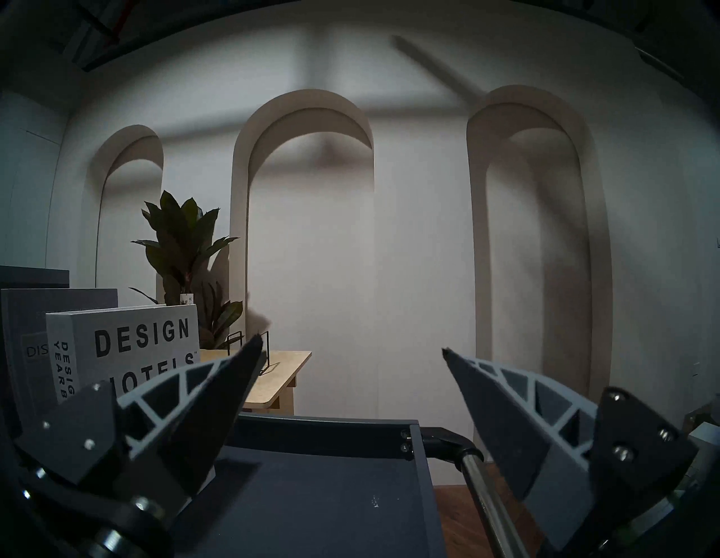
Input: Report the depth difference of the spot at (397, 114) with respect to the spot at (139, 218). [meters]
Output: Around -0.31 m.
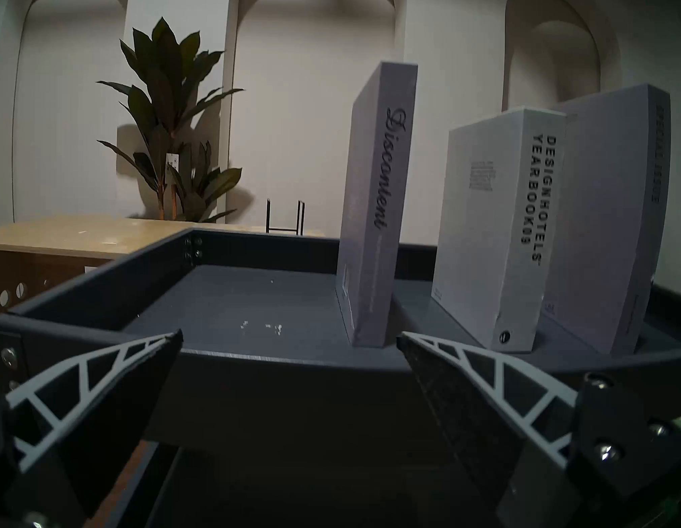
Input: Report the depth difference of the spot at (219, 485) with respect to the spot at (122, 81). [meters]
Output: Around -0.97 m.
